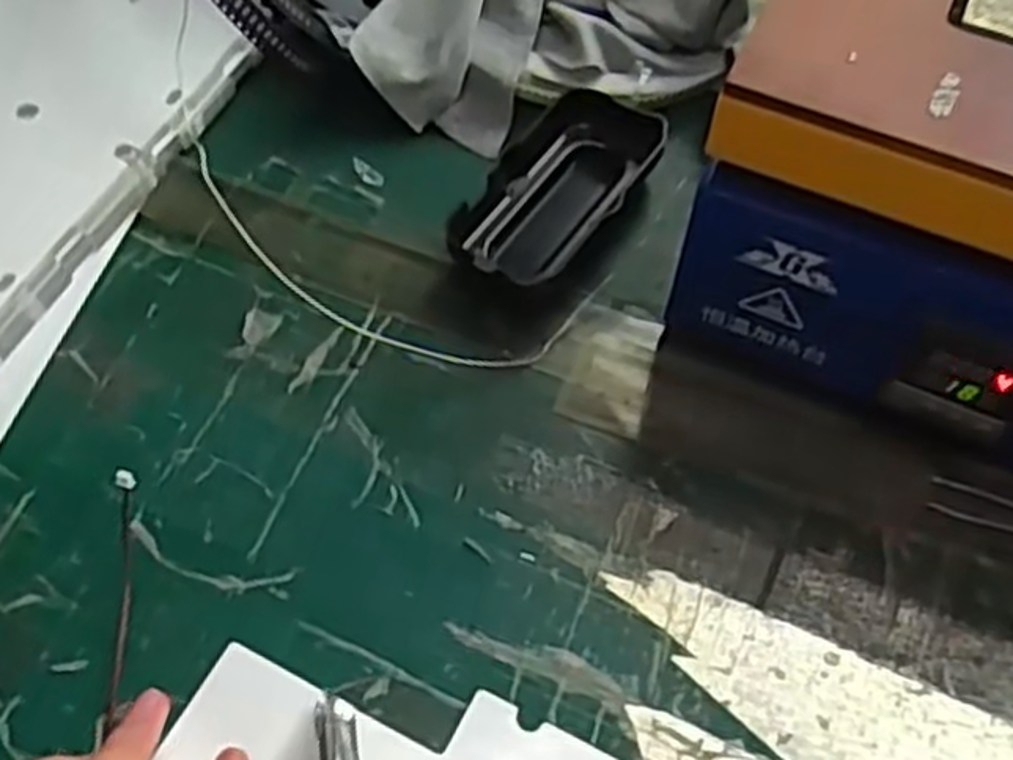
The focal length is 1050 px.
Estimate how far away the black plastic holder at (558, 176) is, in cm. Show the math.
Endpoints: (623, 105), (478, 271)
Actual size ≈ 9.4 cm
Size in the image = sqrt((623 - 478)^2 + (271 - 105)^2) = 220 px
Depth = focal length * actual size / size in the image = 1050 * 9.4 / 220 = 44.9 cm
